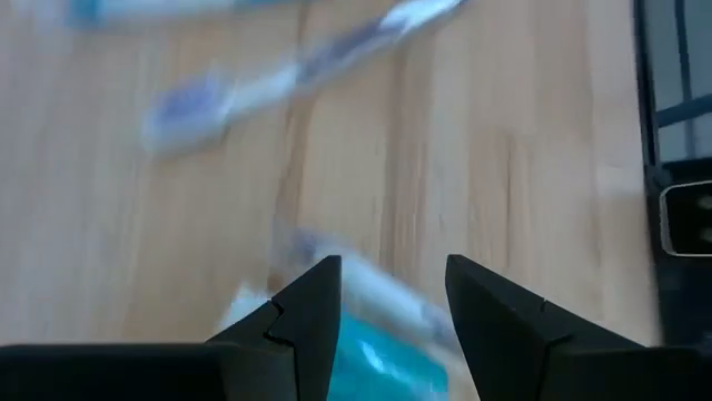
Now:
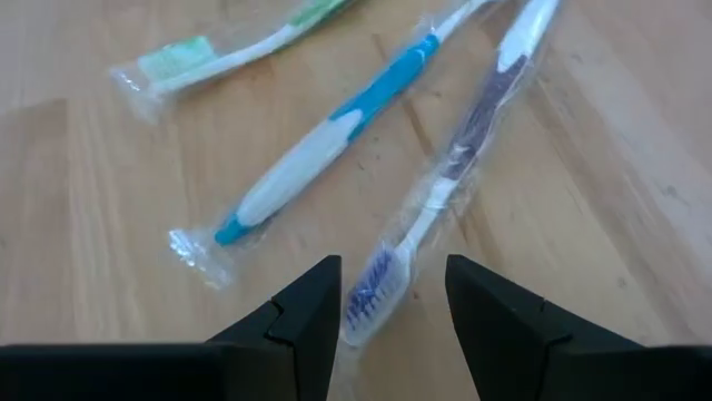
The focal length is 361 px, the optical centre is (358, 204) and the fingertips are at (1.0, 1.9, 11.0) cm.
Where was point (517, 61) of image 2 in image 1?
[395, 28]
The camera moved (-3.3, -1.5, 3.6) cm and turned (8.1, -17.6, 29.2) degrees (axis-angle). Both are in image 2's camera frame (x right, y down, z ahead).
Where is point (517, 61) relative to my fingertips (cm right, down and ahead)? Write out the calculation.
In image 1: (395, 28)
Lens distortion: small
Corrected for the turn = (395, 28) rotated by (-8.1, 17.6, -29.2) degrees = (424, 57)
Disparity in x = 424 − 517 = -93 px
Pixels from centre = 424 − 358 = 66 px
Depth = (focal length × move right − pixels from centre × move ahead) ÷ disparity = (361 × (-3.3) − 66 × 3.6) ÷ (-93) = (-1191.3 − 237.6) ÷ (-93) = -1428.9 ÷ (-93) = 15.4 cm
Right of the camera = (x − centre x) × depth ÷ focal length = (517 − 358) × 15.4 ÷ 361 = 6.8 cm
Down from the camera = (y − centre y) × depth ÷ focal length = (61 − 204) × 15.4 ÷ 361 = -6.1 cm
Offset = (right, down, depth) − fingertips = (6.8, -6.1, 15.4) − (1.0, 1.9, 11.0) = (5.8, -8.0, 4.4) cm
Between the fingers? no
